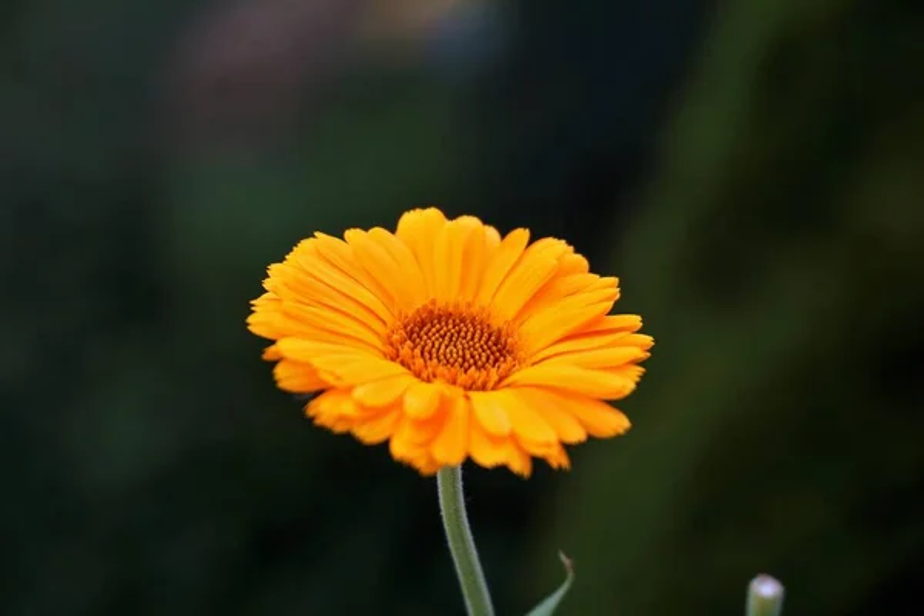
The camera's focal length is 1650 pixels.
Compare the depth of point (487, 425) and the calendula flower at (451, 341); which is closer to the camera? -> point (487, 425)
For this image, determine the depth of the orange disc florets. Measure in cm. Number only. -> 26.5
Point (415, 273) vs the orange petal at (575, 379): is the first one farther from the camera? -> yes
